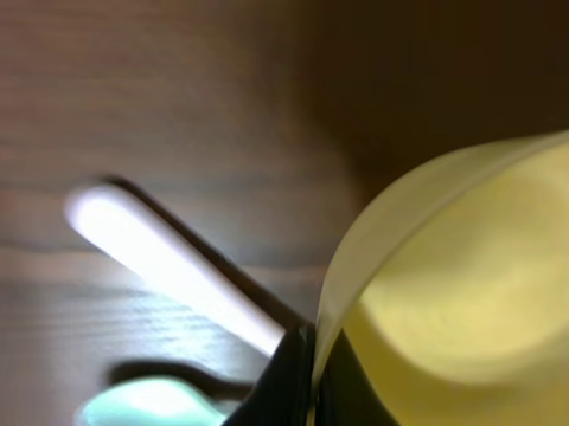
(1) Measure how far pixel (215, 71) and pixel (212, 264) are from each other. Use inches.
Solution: About 3.1 inches, straight-line.
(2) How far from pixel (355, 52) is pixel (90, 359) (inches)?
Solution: They're about 6.9 inches apart.
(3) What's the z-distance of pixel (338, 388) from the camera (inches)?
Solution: Roughly 2.4 inches.
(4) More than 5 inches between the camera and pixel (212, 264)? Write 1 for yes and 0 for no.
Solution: 1
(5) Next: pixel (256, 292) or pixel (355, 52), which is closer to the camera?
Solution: Pixel (355, 52) is nearer.
